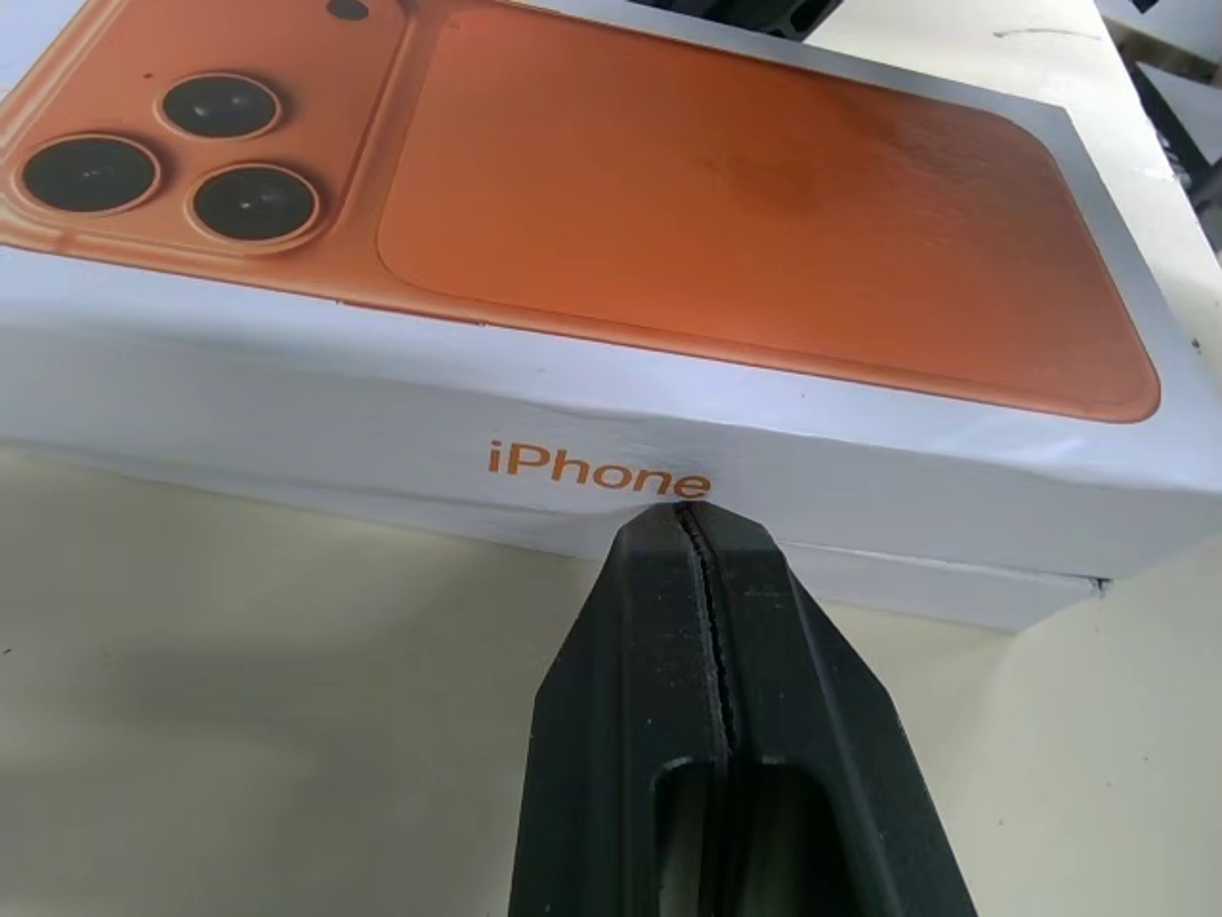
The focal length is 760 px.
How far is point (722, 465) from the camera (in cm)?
9.1
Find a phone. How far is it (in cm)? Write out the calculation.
Position in the image: (468, 161)
Opposite edges: (17, 89), (1100, 257)
Apparent span = √((1100 - 17)² + (257 - 89)²) = 1096 px
Actual span ≈ 15.5 cm
Depth = focal length · actual span / apparent span = 760 · 15.5 / 1096 = 10.7 cm
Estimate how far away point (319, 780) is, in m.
0.10
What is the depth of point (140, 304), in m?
0.08
